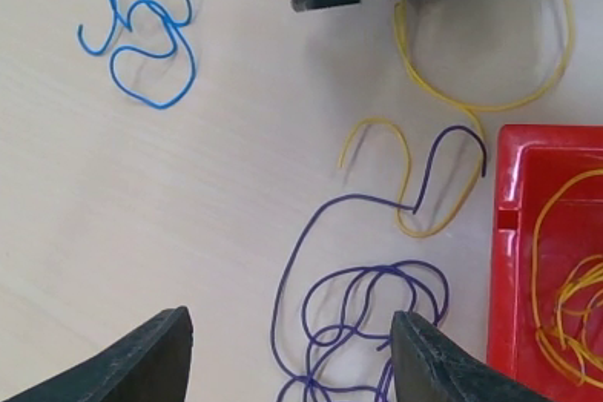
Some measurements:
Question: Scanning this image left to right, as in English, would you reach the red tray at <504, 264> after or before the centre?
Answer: After

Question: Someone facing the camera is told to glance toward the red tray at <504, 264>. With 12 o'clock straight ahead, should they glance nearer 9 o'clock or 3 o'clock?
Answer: 9 o'clock

